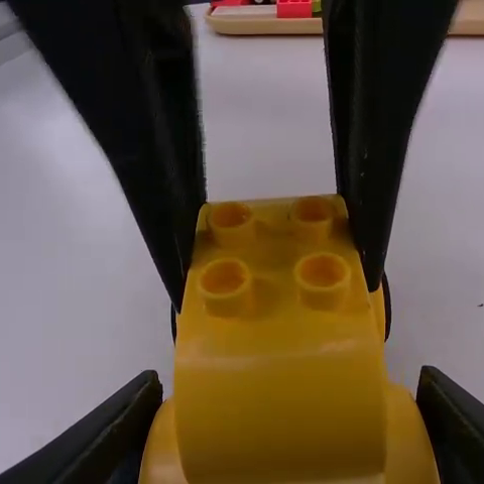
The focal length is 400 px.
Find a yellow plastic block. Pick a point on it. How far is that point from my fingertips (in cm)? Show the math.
Where the fingertips would meet: pixel (291, 391), depth: about 9.5 cm
Yellow plastic block: pixel (279, 400), depth: about 6.3 cm
Forward = object depth - fingertip depth = 6.3 - 9.5 = -3.2 cm
Right of the fingertips: about -0.2 cm
Down from the fingertips: about -1.0 cm
Straight-line distance = sqrt(forward^2 + right^2 + down^2) = sqrt((-3.2)^2 + (-0.2)^2 + (-1.0)^2) = 3.4 cm
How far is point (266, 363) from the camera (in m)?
0.064
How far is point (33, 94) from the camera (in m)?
0.296
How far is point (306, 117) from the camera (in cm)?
25.0
